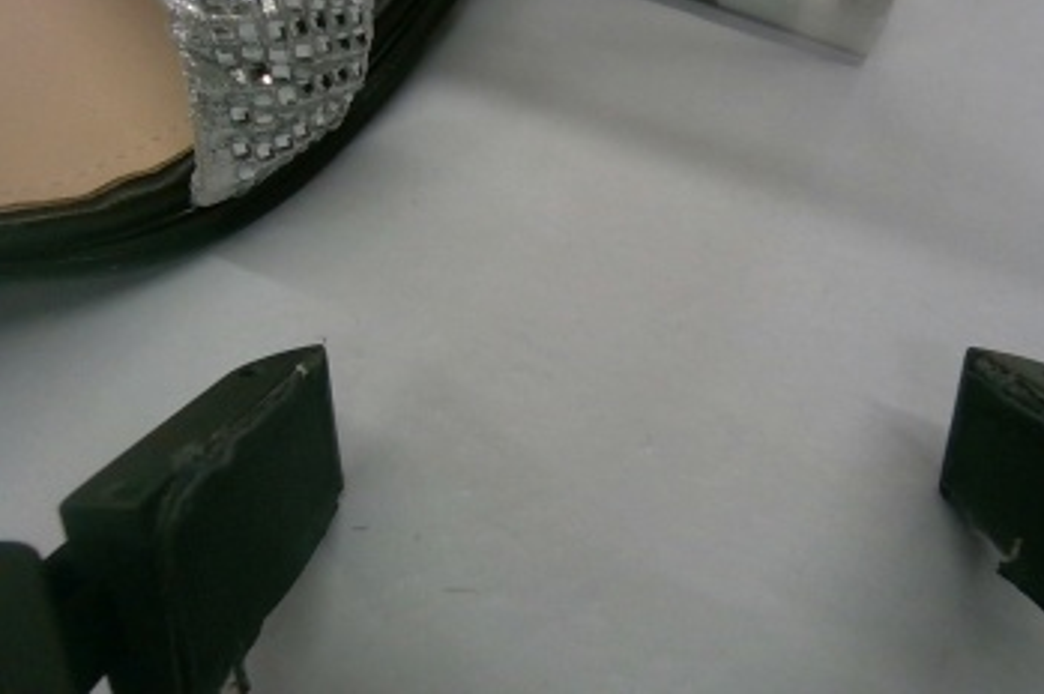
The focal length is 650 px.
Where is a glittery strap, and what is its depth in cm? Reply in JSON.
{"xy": [273, 31], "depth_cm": 9.3}
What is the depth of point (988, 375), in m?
0.08
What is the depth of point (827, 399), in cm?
10.9
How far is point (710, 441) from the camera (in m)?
0.10
